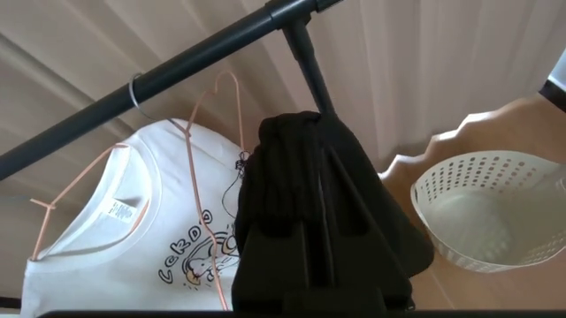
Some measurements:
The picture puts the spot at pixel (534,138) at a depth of 49.4 in.
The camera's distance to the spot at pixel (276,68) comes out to 30.5 in.
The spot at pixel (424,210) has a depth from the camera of 46.1 in.
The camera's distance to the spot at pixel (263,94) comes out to 33.3 in.
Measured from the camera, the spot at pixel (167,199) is 20.4 in away.
